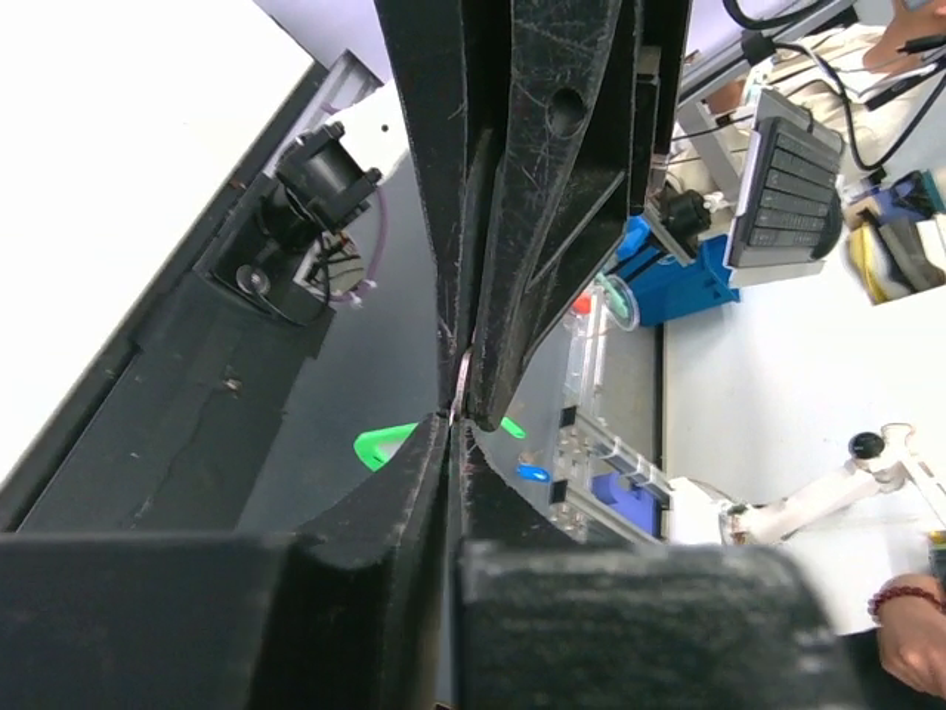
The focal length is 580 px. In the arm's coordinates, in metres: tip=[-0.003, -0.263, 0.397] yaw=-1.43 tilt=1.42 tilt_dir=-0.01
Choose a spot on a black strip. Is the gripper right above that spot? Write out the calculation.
Black strip: at (45, 457)
Where the gripper would land: (75, 565)
Error right in the image ≈ -0.039 m
Error up in the image ≈ 0.068 m
Image right, in the arm's axes = (cos(yaw), sin(yaw)) = (cos(-1.43), sin(-1.43)) = (0.140, -0.990)
Image up, in the arm's axes = (-sin(yaw), cos(yaw)) = (0.990, 0.140)
Move = error right * image right + error up * image up = -0.039 * (0.140, -0.990) + 0.068 * (0.990, 0.140) = (0.062, 0.048) m
Target = tip + move = (-0.003, -0.263) + (0.062, 0.048) = (0.059, -0.215) m
Length of the move = sqrt(0.062^2 + 0.048^2) = 0.078 m
Lined up (within 0.02 m)? 0.078 >= 0.02, so no
